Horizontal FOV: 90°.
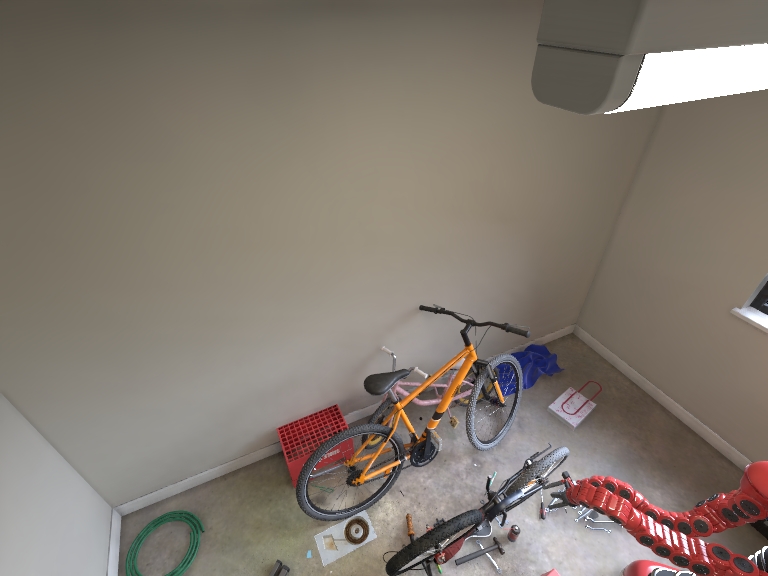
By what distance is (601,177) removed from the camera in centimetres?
253.4

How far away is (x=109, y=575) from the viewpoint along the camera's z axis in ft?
6.607

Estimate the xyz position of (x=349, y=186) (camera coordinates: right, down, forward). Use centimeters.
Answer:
(-15.9, -46.8, 178.4)

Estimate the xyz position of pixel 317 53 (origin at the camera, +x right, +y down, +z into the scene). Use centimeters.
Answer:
(-24.6, -86.7, 142.8)

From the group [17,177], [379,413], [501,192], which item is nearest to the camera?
[17,177]

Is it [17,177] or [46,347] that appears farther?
[46,347]

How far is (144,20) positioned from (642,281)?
319.7 cm

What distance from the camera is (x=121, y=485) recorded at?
2.204 metres

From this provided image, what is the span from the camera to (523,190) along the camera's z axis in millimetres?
2288

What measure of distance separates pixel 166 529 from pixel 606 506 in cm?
234.2

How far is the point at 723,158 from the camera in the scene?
7.216 feet

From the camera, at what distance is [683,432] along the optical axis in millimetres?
2755

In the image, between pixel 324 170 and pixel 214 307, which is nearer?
pixel 324 170

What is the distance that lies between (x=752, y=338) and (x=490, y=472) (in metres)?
1.766

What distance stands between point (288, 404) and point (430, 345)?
3.395 feet

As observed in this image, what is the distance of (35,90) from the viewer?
3.807ft

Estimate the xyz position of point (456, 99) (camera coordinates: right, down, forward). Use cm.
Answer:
(33.3, -86.5, 177.4)

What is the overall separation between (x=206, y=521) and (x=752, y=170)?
3.674m

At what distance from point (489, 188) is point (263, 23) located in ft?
4.453

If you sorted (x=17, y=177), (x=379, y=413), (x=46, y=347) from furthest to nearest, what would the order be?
(x=379, y=413), (x=46, y=347), (x=17, y=177)

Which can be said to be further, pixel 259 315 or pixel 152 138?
pixel 259 315

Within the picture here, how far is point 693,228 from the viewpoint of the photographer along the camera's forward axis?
2.434 meters

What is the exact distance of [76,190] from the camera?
134.2 centimetres
